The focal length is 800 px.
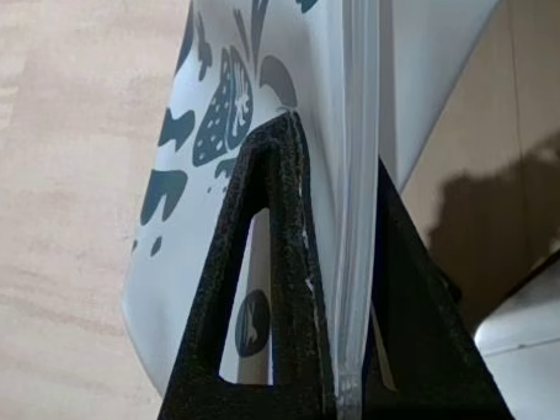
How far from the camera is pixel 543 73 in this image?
3.775ft

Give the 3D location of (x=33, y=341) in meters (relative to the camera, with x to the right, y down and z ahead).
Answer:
(-0.075, 0.040, 0.239)

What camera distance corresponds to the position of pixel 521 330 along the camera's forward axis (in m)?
0.740

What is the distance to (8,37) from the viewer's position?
289 mm

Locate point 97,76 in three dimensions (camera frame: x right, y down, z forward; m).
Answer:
(-0.065, -0.047, 0.277)

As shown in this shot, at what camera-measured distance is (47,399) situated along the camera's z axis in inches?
9.12

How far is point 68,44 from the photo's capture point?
285 mm

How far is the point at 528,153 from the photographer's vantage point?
1103 mm

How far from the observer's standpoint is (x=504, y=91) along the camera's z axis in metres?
1.141

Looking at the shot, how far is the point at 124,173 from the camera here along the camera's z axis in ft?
0.854

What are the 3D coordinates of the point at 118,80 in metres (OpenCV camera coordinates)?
(-0.057, -0.045, 0.276)

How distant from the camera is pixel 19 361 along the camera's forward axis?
9.33 inches
